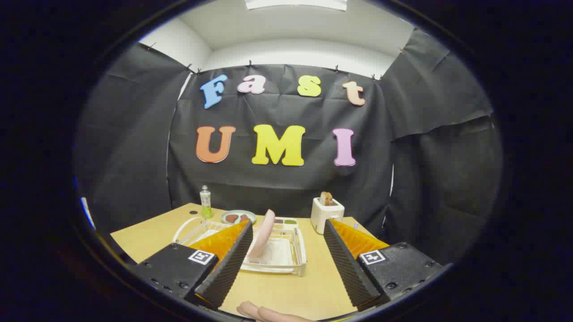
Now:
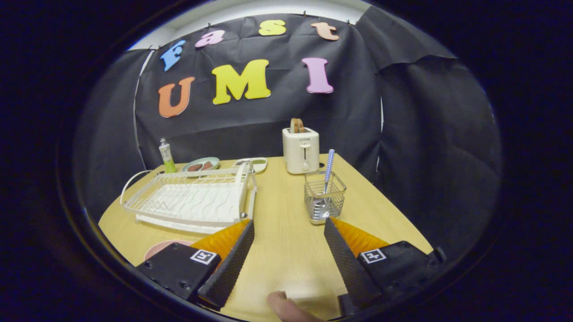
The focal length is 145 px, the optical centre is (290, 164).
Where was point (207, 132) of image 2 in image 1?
[243, 187]
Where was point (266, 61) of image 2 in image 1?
[302, 129]
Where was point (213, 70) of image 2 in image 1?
[255, 127]
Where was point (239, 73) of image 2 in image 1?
[278, 137]
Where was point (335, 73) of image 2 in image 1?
[358, 143]
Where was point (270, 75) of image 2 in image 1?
[304, 145]
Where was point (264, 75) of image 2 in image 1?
[300, 144]
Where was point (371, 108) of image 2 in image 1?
[383, 176]
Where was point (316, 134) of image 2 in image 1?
[342, 207]
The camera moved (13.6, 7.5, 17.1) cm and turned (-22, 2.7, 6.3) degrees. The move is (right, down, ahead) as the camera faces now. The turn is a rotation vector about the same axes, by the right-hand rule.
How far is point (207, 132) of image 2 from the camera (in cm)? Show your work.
In image 1: (243, 187)
Lens distortion: too large to triangulate
Depth by eye ~ 73.5 cm
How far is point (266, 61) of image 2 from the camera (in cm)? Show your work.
In image 1: (302, 129)
Lens distortion: too large to triangulate
Depth by eye ~ 61.9 cm
